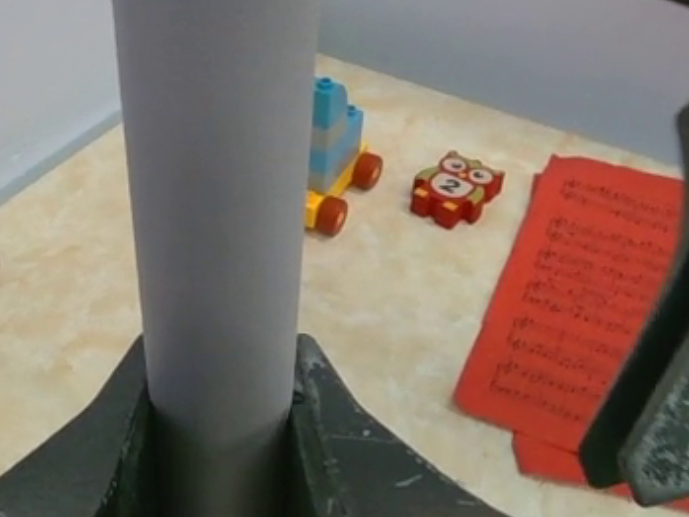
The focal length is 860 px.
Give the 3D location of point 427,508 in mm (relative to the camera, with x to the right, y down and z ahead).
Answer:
(7, 22, 77)

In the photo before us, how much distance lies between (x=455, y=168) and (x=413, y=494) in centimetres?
61.4

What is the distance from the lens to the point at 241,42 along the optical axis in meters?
0.073

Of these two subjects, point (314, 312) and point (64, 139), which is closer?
point (314, 312)

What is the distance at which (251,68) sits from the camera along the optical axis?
0.075 meters

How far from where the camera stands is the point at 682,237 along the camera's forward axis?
0.262 meters

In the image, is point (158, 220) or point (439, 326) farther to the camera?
point (439, 326)

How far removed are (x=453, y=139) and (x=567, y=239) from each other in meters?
0.147

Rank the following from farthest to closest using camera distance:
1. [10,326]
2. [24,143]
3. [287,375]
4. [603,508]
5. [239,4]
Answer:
[24,143] > [10,326] > [603,508] > [287,375] > [239,4]

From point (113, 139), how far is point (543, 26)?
395 mm

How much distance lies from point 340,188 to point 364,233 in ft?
0.148

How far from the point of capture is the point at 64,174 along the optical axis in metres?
0.675

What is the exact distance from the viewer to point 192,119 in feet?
0.254

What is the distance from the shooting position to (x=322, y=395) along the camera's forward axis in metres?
0.113

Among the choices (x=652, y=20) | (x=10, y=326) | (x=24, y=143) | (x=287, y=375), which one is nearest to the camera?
(x=287, y=375)

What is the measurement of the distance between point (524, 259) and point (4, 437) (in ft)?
1.220

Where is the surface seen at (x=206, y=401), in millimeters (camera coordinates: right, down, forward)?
(-17, 17, 102)

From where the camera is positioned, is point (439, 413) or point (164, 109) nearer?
point (164, 109)

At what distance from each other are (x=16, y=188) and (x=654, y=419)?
57.4 cm

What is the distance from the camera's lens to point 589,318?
1.936 ft

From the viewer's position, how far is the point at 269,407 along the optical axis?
10.6 cm

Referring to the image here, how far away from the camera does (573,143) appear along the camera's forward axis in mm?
750

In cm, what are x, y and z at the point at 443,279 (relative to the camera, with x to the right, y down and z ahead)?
(6.6, 1.4, 61.3)
